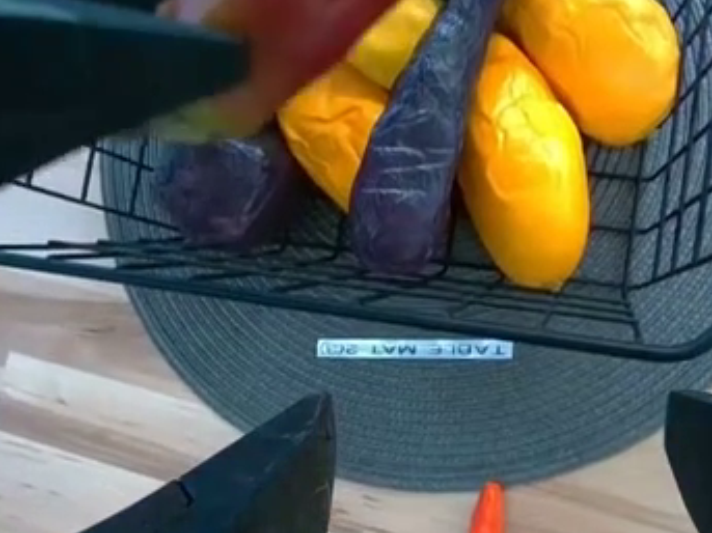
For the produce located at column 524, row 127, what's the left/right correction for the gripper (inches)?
right 0.9 in

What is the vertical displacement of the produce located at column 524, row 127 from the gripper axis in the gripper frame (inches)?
up 1.1 in

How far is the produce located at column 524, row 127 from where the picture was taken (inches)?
10.5 in

